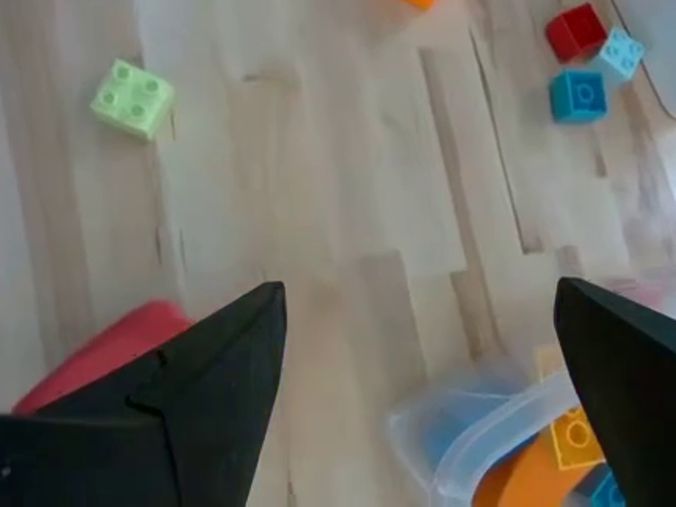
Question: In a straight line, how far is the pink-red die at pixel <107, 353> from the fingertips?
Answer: Around 157mm.

